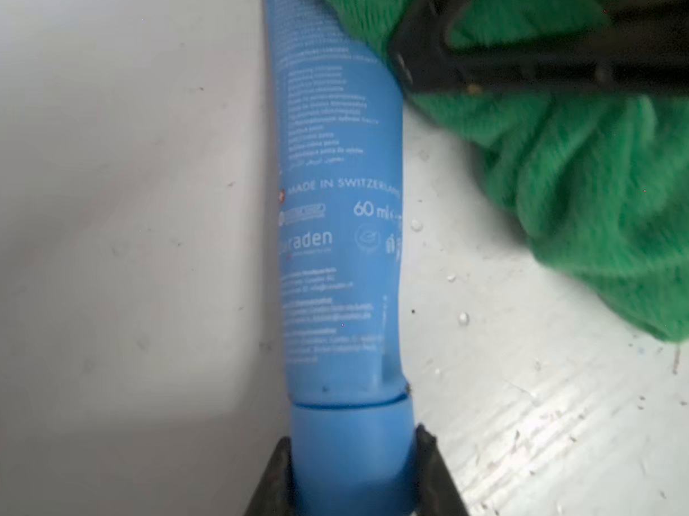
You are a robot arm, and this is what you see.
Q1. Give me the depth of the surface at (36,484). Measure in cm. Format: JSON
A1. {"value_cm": 9.4}

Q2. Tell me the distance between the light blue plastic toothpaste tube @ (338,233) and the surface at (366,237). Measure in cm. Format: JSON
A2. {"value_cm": 0.7}

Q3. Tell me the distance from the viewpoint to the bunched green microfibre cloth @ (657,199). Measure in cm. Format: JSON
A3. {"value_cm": 8.6}

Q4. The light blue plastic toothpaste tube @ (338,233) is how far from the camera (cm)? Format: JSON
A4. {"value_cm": 8.8}

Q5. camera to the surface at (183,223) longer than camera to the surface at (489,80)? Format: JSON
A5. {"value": true}

